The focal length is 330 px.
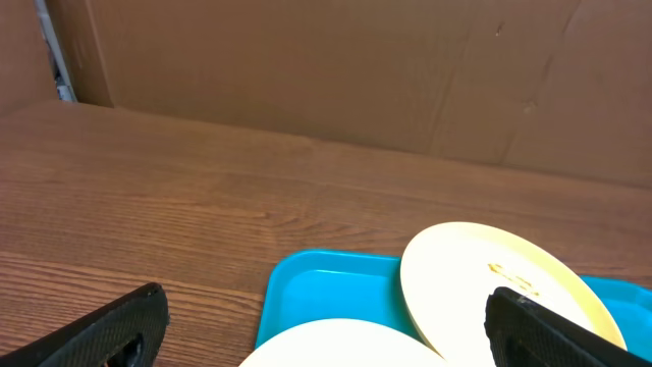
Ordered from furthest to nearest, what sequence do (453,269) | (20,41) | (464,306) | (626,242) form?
1. (20,41)
2. (626,242)
3. (453,269)
4. (464,306)

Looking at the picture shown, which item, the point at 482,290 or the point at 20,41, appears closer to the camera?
the point at 482,290

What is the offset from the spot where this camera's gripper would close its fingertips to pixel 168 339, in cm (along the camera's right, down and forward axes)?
(-12.0, 8.4, 15.4)

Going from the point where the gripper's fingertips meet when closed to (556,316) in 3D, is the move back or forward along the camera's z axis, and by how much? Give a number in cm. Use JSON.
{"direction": "back", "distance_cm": 2.2}

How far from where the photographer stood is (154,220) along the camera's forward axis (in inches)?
14.24

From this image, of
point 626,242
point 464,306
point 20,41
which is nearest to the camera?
point 464,306

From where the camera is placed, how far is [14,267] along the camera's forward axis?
11.23 inches

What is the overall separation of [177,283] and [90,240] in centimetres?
11.1

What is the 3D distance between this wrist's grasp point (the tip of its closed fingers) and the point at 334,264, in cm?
23.8

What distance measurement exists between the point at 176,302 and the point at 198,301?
0.02 m

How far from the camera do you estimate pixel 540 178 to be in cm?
59.0

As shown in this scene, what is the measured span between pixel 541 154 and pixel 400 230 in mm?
374

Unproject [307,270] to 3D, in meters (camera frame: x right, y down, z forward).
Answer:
(-0.020, 0.085, 0.325)

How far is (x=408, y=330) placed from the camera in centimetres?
28.3

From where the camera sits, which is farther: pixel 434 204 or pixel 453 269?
pixel 434 204

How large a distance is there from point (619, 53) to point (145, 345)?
2.260 ft

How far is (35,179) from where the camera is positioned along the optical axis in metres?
0.39

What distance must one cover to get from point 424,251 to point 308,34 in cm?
39.0

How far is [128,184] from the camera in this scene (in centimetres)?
41.3

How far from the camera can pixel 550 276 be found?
0.32 metres

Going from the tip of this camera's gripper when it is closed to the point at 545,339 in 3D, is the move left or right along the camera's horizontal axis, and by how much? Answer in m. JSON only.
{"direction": "right", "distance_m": 0.048}

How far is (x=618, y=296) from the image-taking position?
0.34 meters

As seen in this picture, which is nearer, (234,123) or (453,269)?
(453,269)

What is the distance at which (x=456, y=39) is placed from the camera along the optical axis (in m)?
0.51

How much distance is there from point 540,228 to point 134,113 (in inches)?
27.06

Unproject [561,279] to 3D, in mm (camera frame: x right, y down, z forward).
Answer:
(227, 92, 317)

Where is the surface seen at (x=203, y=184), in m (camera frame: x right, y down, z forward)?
(-0.164, -0.001, 0.435)
